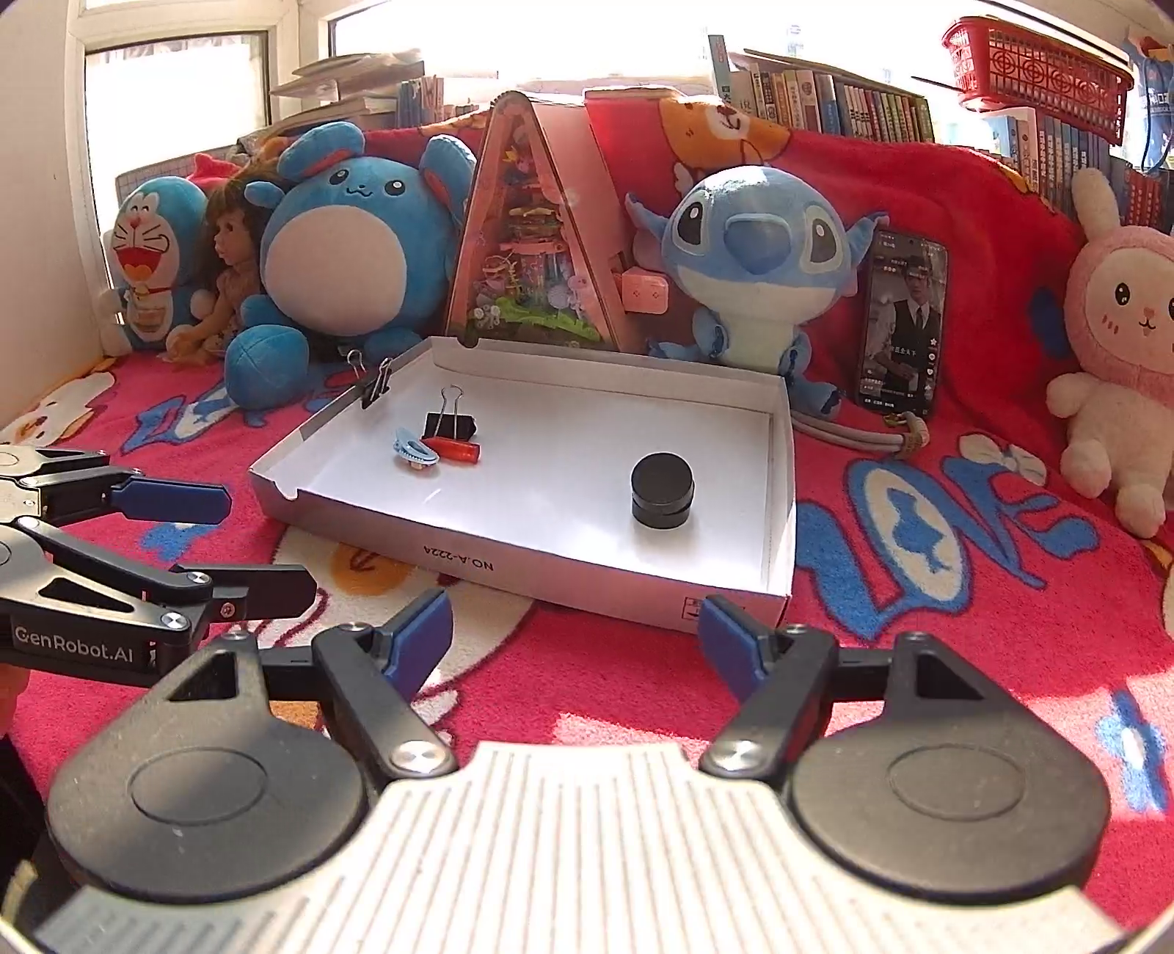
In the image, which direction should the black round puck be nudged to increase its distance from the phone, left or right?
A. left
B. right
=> A
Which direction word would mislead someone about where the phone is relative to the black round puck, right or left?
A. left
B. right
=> A
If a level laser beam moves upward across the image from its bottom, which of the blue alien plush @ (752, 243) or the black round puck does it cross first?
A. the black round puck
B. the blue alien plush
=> A
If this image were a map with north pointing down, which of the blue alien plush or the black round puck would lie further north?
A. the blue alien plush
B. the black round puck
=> B
